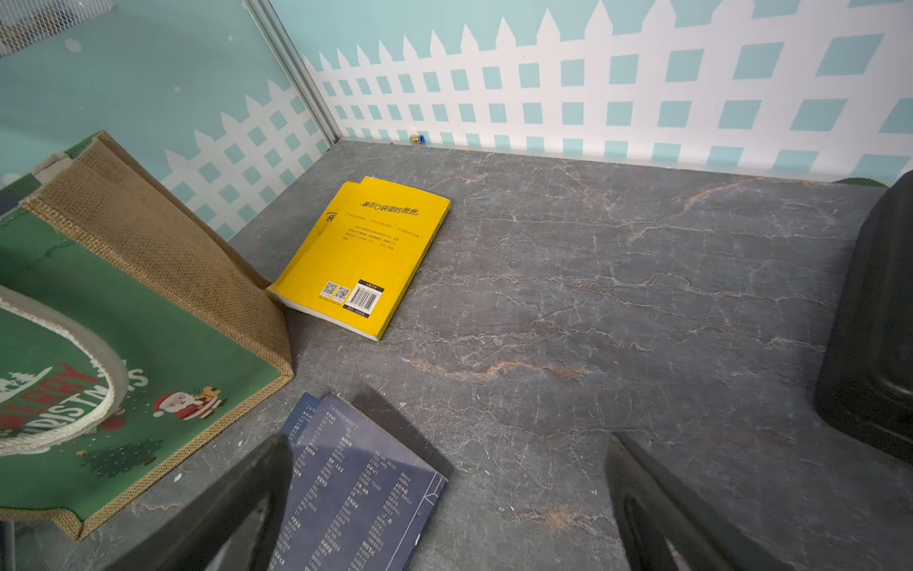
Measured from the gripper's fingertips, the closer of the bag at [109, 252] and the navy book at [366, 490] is the navy book.
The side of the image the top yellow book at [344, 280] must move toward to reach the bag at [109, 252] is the left.
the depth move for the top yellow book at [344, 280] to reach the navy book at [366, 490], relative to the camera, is closer
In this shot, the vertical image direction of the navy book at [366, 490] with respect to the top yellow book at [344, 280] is down.
